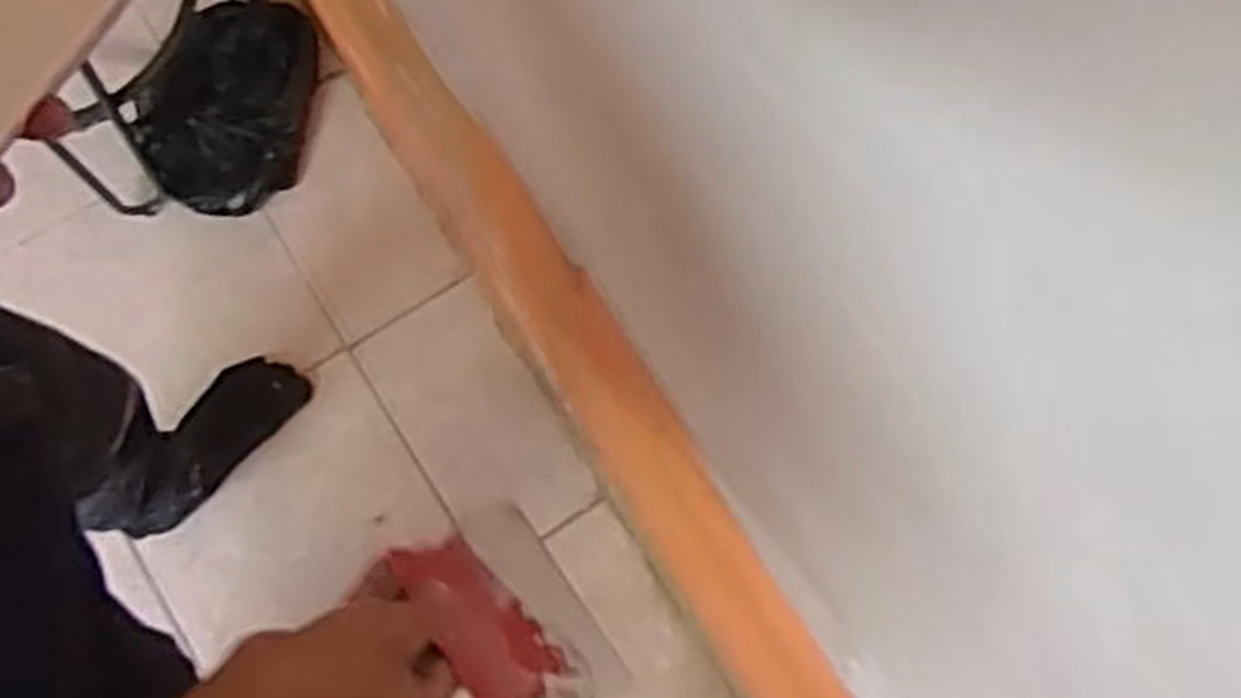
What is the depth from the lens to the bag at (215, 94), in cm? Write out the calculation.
Edges: (230, 0), (228, 217)
True size across the view ≈ 25.8 cm
Apparent size = sqrt((230 - 228)^2 + (217 - 0)^2) = 217 px
Focal length ≈ 1170 px
Depth = focal length * true size / apparent size = 1170 * 25.8 / 217 = 139.1 cm
